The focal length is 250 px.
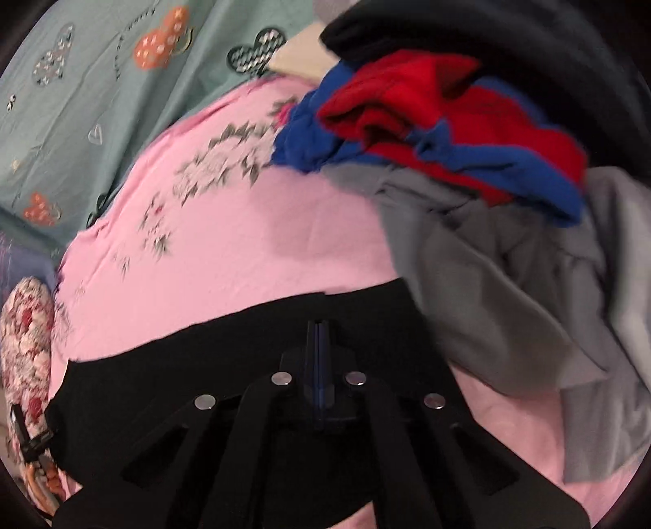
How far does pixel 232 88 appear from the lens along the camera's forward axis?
1.376 feet

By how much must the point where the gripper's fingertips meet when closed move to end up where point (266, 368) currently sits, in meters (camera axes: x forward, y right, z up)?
(0.002, -0.032, -0.022)

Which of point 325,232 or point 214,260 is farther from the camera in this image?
point 214,260

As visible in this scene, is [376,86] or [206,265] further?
[206,265]

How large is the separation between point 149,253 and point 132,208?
7.52 inches

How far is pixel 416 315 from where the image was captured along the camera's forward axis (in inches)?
4.87

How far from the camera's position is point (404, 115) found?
94mm

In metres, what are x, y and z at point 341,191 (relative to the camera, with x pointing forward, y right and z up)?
(0.211, 0.017, 0.063)

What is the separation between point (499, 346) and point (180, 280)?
271 millimetres

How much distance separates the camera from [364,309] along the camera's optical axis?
135 millimetres

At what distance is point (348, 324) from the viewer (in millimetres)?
131

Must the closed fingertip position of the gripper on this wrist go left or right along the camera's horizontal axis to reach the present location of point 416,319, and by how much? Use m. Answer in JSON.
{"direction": "right", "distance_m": 0.048}

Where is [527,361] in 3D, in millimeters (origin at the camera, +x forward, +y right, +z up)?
(80, 95, -44)

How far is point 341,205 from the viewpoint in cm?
20.3

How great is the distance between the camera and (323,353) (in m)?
0.09

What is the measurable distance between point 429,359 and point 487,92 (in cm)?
14.5

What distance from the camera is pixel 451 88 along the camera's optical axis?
95 millimetres

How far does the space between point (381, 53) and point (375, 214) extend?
122 mm

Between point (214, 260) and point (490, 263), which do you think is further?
point (214, 260)

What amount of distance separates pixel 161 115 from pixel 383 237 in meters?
0.58

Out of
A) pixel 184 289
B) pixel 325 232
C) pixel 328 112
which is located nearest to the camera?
pixel 328 112

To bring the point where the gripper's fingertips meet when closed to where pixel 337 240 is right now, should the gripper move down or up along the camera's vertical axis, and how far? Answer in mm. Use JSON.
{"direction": "up", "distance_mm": 55}

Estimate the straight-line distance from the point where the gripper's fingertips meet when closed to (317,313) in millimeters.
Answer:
14

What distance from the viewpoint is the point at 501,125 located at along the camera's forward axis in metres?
0.09

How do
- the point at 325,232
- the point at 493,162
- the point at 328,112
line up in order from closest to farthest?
the point at 493,162, the point at 328,112, the point at 325,232

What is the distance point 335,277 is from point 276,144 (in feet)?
0.56

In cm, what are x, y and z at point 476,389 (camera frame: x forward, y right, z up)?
(9.7, 7.7, -6.2)
